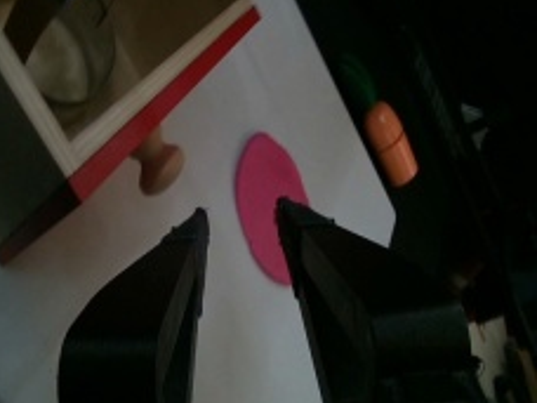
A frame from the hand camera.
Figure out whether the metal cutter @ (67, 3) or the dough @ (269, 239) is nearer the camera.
metal cutter
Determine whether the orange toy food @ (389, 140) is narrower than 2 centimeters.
no
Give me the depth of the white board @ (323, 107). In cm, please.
37.0
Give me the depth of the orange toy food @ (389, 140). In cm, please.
41.0
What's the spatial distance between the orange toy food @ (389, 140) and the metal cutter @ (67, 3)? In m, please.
0.368
